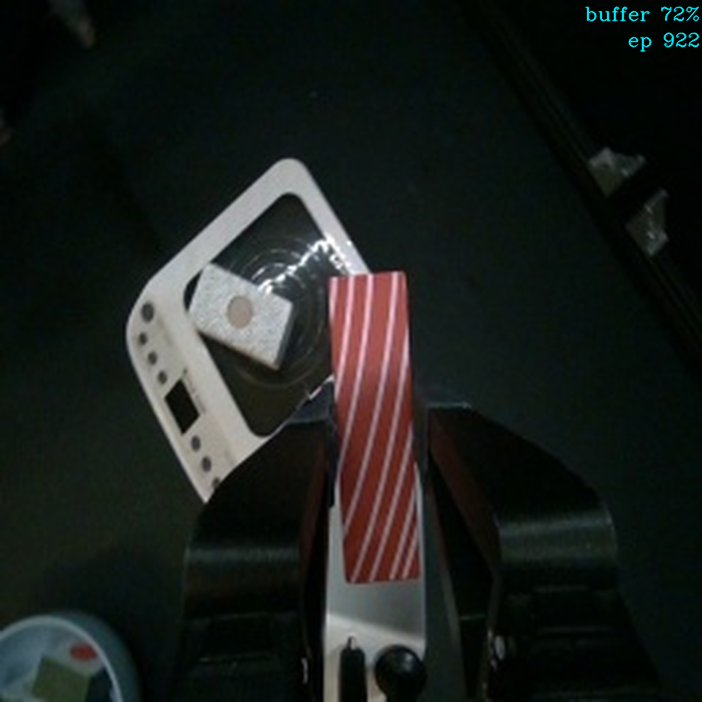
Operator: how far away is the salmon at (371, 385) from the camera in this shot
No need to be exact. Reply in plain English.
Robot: The camera is separated from the salmon at (371, 385) by 130 mm.
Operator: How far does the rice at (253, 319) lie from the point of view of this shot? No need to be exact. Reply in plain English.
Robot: The rice at (253, 319) is at a depth of 309 mm.
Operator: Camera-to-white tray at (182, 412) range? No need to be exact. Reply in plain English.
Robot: The image puts the white tray at (182, 412) at a depth of 323 mm.
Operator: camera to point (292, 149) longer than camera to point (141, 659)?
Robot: yes
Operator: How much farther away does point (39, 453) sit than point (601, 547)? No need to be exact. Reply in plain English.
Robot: With point (601, 547) set to zero depth, point (39, 453) sits at 268 mm.
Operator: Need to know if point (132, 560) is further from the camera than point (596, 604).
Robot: yes
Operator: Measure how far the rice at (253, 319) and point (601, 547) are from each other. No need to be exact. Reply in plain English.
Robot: Taking depth into account, the rice at (253, 319) and point (601, 547) are 266 mm apart.
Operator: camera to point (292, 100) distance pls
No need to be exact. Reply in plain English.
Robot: The distance between the lens and point (292, 100) is 390 mm.
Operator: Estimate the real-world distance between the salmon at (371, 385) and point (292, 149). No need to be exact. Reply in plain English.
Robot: A string stretched from the salmon at (371, 385) to point (292, 149) would measure 294 mm.
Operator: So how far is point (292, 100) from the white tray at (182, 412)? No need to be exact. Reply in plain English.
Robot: From point (292, 100) to the white tray at (182, 412) it is 229 mm.
